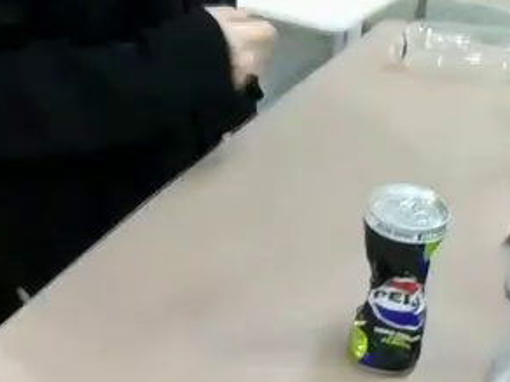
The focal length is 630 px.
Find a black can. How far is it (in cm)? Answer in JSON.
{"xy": [409, 215], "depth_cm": 39.5}
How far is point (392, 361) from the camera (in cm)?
44.8
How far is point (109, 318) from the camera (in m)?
0.460
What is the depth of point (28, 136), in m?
0.479
